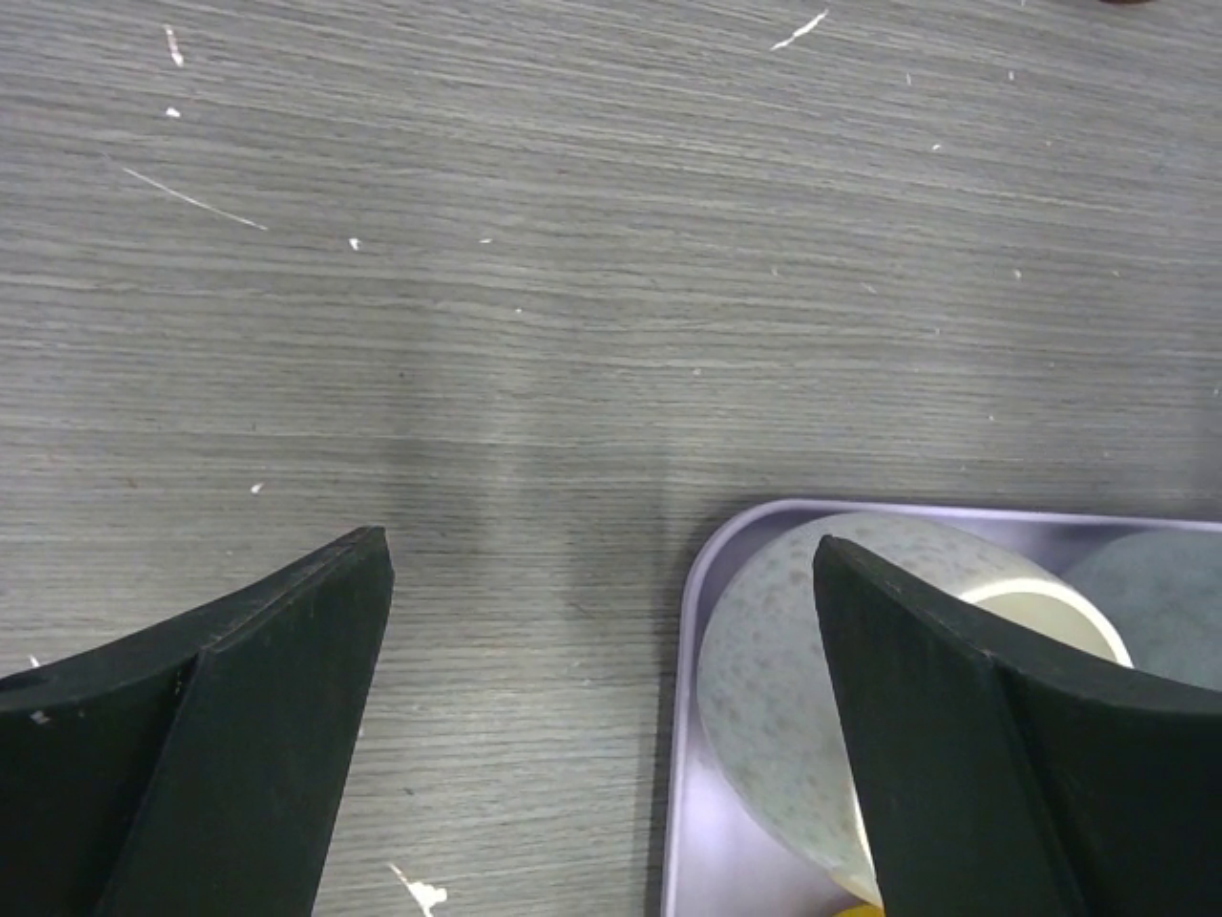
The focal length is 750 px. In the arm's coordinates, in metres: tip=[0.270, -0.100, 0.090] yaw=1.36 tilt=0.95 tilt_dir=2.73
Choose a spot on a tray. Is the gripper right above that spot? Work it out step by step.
Tray: at (728, 870)
Spot straight below the gripper: (535, 527)
Offset right in the picture ≈ 0.063 m
Offset up in the picture ≈ -0.109 m
Picture right, in the arm's axes = (cos(yaw), sin(yaw)) = (cos(1.36), sin(1.36)) = (0.209, 0.978)
Picture up, in the arm's axes = (-sin(yaw), cos(yaw)) = (-0.978, 0.209)
Move = offset right · picture right + offset up · picture up = 0.063 · (0.209, 0.978) + (-0.109) · (-0.978, 0.209) = (0.120, 0.039) m
Goal = tip + move = (0.270, -0.100) + (0.120, 0.039) = (0.390, -0.061) m
Length of the move = √(0.120² + 0.039²) = 0.126 m
Lined up (within 0.02 m)? 0.126 ≥ 0.02, so no
